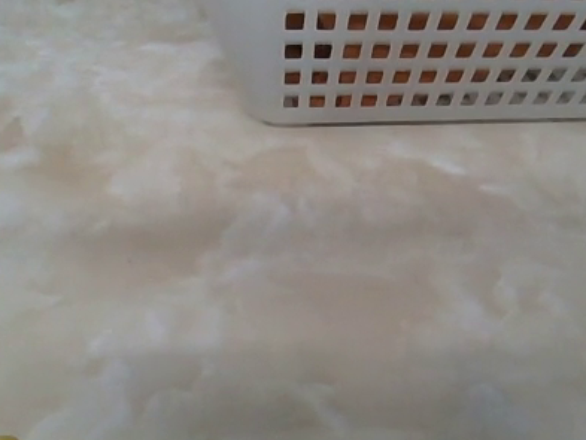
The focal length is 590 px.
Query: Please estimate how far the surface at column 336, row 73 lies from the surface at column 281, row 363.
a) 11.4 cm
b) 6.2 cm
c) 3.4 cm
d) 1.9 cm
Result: a)
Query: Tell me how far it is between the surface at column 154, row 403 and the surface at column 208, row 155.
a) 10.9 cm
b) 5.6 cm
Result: a)
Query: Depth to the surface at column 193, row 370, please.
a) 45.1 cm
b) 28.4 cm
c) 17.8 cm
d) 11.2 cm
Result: c)
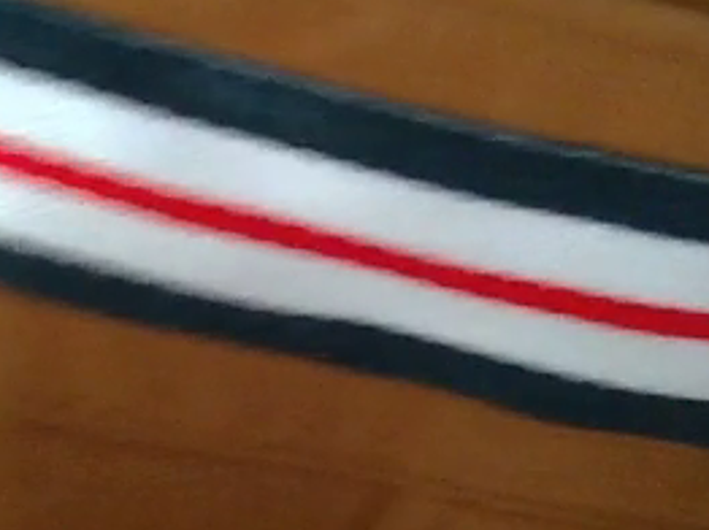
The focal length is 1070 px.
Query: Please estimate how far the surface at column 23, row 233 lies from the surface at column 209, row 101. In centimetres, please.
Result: 1.8 cm
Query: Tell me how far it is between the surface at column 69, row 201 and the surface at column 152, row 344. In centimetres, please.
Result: 1.3 cm
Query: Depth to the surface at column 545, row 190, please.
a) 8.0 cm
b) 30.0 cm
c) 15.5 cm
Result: a)
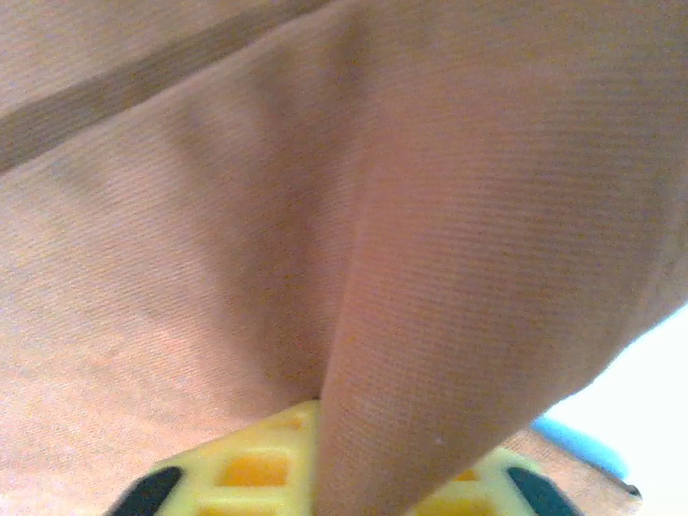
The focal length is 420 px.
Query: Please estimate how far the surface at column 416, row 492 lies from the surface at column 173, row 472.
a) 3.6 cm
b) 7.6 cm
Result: a)
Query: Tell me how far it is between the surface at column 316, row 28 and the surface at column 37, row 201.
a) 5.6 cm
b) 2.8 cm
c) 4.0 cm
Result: a)
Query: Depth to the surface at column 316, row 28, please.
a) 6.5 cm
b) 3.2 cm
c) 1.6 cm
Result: a)
